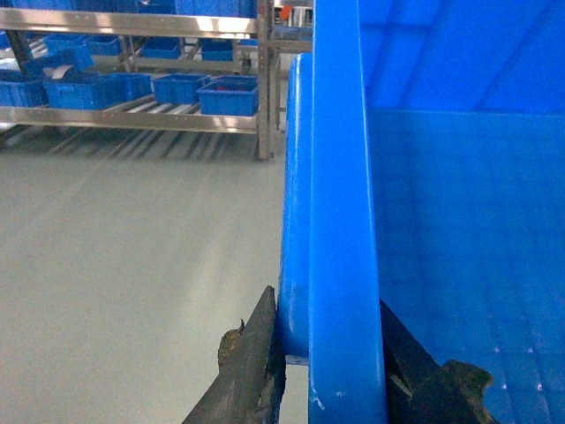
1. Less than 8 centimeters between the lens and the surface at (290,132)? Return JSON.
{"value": false}
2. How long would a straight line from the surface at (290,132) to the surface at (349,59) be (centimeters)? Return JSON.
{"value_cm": 3.3}
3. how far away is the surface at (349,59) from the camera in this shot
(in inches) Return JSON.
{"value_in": 4.1}
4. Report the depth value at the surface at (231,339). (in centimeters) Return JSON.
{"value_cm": 10.1}
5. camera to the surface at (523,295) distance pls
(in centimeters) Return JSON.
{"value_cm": 24.1}
